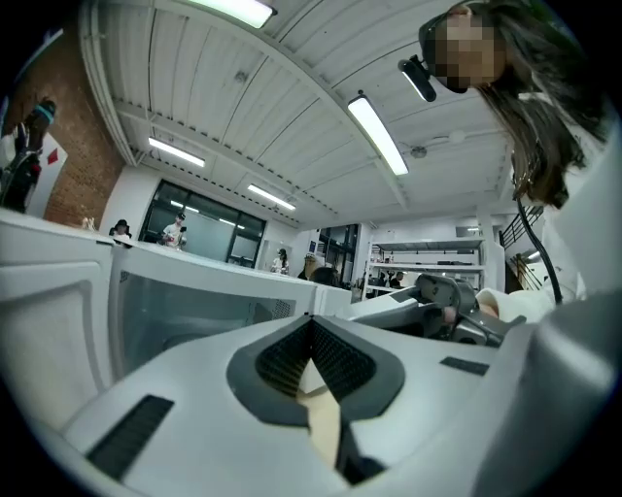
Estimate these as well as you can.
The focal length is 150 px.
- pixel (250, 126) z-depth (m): 1.72
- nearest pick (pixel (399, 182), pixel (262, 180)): pixel (399, 182)
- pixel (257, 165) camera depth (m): 2.58
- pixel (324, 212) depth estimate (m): 3.87
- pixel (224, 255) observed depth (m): 3.63
